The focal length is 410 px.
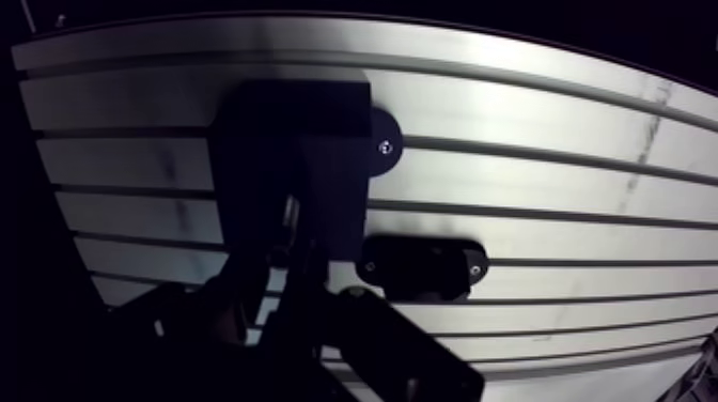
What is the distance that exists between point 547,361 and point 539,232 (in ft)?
0.71

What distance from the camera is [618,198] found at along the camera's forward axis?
0.27m

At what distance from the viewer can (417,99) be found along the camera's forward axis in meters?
0.23

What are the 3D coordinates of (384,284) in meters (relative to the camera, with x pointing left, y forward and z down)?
(-0.022, 0.309, 0.055)

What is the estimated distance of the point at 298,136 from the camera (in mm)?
173

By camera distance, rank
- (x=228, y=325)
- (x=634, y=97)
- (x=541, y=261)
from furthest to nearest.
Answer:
(x=541, y=261) > (x=634, y=97) > (x=228, y=325)

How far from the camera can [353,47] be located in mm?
216

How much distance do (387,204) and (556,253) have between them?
15.2 centimetres

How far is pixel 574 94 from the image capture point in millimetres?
230

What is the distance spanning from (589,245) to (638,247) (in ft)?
0.20

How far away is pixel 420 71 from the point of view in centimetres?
22.6

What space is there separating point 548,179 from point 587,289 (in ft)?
0.48

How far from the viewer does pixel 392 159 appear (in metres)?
0.25

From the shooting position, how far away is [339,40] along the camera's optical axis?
21.4 cm

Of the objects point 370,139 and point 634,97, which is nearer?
point 370,139

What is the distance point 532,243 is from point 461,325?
4.37 inches

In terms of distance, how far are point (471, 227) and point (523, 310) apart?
0.12 m

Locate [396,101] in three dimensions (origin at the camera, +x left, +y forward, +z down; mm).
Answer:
(-25, 235, -65)

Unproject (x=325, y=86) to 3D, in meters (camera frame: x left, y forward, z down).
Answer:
(0.016, 0.219, -0.070)

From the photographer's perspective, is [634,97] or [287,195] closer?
[287,195]

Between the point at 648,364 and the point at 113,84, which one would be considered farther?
the point at 648,364

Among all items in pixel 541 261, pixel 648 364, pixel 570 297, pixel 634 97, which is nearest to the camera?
pixel 634 97

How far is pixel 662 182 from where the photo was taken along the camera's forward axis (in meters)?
0.26
